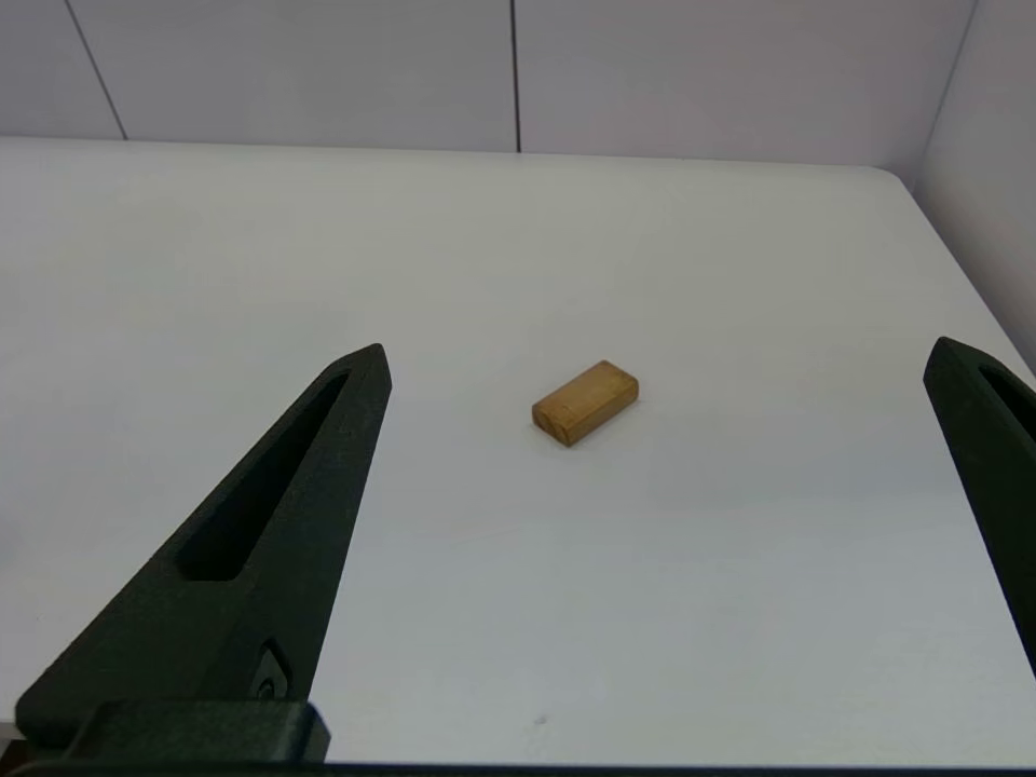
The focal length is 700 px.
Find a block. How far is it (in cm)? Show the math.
Pixel: (596, 395)
Opposite edges: (570, 380), (601, 424)
Size in the image = √((601 - 570)² + (424 - 380)²) = 54 px
Physical size ≈ 3.1 cm
Distance from the camera = focal length × physical size / size in the image = 700 × 3.1 / 54 = 40.2 cm
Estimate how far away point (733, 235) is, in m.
0.569
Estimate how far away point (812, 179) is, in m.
0.653
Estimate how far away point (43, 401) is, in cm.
39.9
